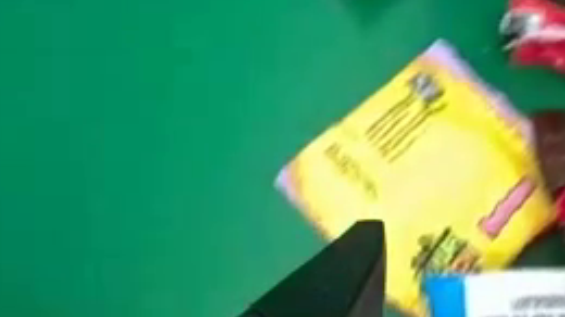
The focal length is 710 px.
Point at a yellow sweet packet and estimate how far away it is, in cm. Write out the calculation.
Position in the image: (422, 166)
Endpoints: (359, 109), (505, 264)
Size in the image = √((505 - 359)² + (264 - 109)²) = 213 px
Actual size ≈ 7.3 cm
Depth = focal length × actual size / size in the image = 710 × 7.3 / 213 = 24.3 cm
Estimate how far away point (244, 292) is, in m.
0.24
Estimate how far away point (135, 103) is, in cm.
26.2
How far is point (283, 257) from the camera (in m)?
0.24
